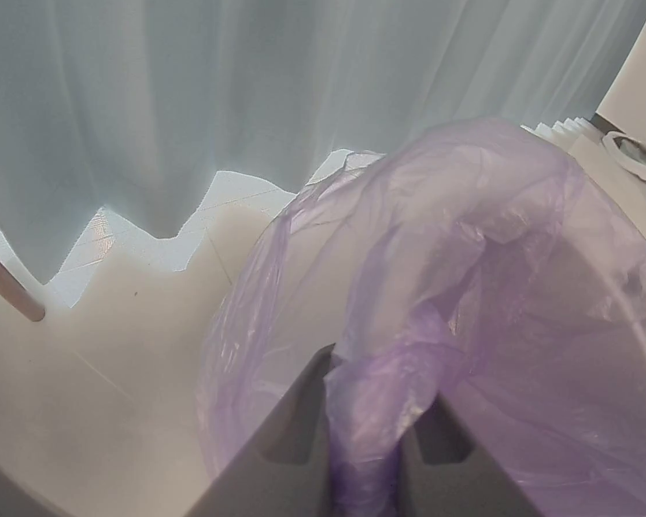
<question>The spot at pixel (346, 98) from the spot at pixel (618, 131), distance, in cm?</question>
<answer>183.8 centimeters</answer>
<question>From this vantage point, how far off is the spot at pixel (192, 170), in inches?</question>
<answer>16.1 inches</answer>
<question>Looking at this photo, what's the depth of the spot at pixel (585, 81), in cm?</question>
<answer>80.5 centimeters</answer>
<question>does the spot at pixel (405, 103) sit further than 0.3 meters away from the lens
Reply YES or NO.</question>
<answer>YES</answer>
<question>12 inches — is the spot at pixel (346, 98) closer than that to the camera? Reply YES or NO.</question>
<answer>NO</answer>
